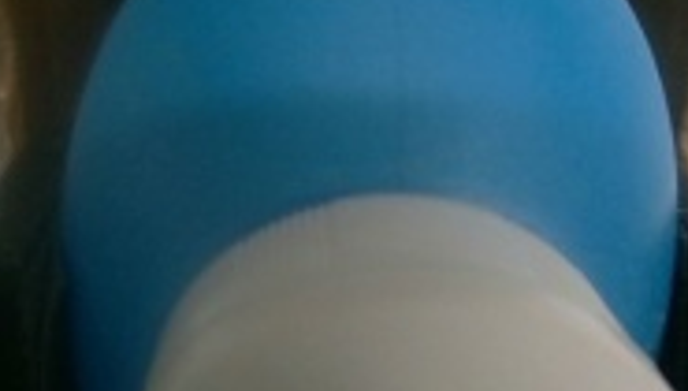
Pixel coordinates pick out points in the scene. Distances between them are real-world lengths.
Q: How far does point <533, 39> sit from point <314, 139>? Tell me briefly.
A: I'd say 2.3 cm.
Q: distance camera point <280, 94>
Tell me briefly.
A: Roughly 7.1 cm from the viewpoint.
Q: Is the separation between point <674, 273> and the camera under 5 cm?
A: No
